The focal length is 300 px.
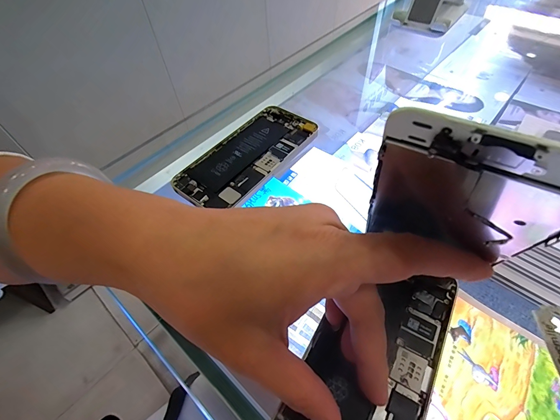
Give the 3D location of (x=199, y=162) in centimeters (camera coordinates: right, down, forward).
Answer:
(-6.6, -3.9, 24.1)

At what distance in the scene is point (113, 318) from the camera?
43.80 inches

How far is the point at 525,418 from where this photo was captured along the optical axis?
0.249m

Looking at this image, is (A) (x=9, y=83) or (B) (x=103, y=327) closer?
(A) (x=9, y=83)

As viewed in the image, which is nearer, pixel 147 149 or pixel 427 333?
pixel 427 333

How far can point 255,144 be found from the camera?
0.821 ft

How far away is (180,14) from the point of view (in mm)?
329

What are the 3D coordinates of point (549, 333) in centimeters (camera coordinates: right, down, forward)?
(14.1, 6.4, 15.5)

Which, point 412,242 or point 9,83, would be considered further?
point 9,83

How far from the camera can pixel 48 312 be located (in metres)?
1.090

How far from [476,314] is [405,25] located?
1.124 feet

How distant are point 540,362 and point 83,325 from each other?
128.4 centimetres

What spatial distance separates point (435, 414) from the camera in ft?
0.807

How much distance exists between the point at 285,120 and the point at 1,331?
1355 mm

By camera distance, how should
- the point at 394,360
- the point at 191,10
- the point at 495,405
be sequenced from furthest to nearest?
the point at 191,10
the point at 495,405
the point at 394,360

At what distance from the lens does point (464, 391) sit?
259mm

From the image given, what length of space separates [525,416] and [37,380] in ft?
4.089

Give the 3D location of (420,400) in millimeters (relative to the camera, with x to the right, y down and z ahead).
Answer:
(65, 88, 138)

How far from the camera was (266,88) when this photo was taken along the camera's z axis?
1.025 feet

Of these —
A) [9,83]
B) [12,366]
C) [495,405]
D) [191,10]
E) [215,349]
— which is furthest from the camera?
[12,366]

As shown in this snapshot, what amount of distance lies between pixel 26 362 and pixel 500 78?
1594mm

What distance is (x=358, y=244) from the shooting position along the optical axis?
10.5 centimetres

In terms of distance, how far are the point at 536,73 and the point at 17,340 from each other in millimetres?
1717
